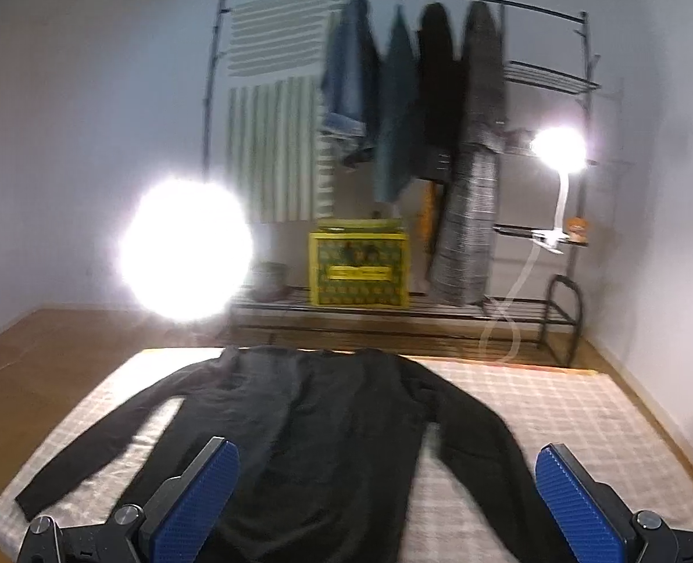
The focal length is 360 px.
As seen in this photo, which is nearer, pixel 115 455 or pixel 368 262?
pixel 115 455

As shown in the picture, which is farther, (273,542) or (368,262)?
(368,262)

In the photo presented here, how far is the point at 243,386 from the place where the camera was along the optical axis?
59.8cm

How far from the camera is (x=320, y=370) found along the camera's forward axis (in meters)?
0.645

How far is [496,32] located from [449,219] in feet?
1.991

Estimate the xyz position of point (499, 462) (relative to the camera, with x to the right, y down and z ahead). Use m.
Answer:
(0.201, 0.236, 0.401)

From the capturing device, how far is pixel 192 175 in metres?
1.272

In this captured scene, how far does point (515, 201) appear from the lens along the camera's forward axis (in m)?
1.191

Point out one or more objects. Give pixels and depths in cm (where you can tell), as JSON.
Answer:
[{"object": "checked cover", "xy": [569, 415], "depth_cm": 50.7}, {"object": "clip lamp", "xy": [557, 147], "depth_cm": 80.1}, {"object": "yellow box", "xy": [360, 269], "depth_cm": 117.4}, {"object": "black clothes rack", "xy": [502, 17]}, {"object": "black long-sleeved sweater", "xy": [319, 455], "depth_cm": 43.6}]

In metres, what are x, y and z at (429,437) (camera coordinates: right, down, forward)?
(0.116, 0.219, 0.463)

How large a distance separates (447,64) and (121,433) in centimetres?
113.7

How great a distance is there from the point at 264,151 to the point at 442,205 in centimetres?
62.8

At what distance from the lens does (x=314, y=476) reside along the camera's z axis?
39.9cm

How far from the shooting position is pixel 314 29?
100.6 centimetres

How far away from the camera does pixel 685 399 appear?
2.275 feet

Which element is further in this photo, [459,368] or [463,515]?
[459,368]

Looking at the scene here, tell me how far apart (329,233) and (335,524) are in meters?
0.920

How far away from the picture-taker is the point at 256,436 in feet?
1.551
